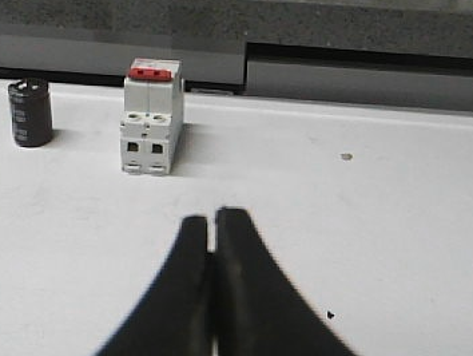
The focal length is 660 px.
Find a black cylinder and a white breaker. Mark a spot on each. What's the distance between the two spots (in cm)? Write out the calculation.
Black cylinder: pixel (30, 114), depth ≈ 49.0 cm
White breaker: pixel (151, 119), depth ≈ 46.5 cm
Offset in the image plane ≈ 9.3 cm
Depth offset = 49.0 - 46.5 = 2.5 cm
Total distance = sqrt(offset in the image plane^2 + depth offset^2) = sqrt(9.3^2 + 2.5^2) = 9.6 cm
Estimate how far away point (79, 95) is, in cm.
58.5
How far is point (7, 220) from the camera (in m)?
0.426
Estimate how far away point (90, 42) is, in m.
0.587
